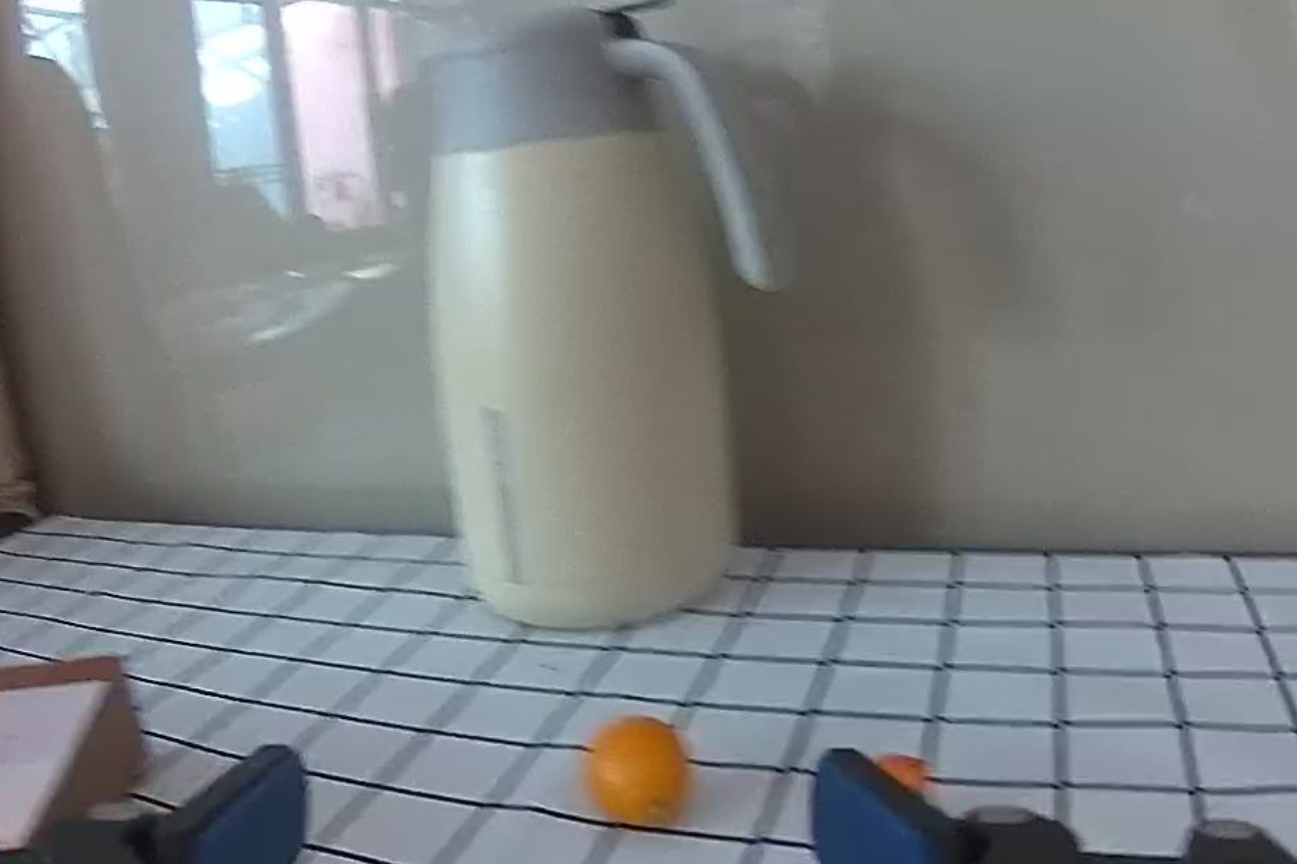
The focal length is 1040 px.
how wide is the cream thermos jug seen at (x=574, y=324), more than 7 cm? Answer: yes
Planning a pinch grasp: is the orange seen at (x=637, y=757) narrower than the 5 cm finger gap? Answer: yes
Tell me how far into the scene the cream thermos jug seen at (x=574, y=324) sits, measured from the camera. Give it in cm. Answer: ~43 cm
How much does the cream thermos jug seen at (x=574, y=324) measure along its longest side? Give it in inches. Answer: ~11 in
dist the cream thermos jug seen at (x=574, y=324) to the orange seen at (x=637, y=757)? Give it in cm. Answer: ~19 cm
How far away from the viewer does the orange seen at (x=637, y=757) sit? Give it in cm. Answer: ~32 cm
